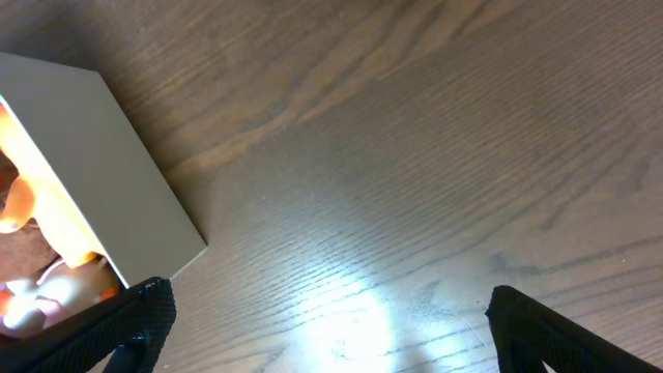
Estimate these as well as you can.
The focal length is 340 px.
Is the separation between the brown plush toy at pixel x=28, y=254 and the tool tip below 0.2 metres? No.
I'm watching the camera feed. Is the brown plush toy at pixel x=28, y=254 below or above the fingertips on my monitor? Above.
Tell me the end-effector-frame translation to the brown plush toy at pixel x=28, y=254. Left by 0.240 metres, down by 0.089 metres, forward by 0.144 metres.
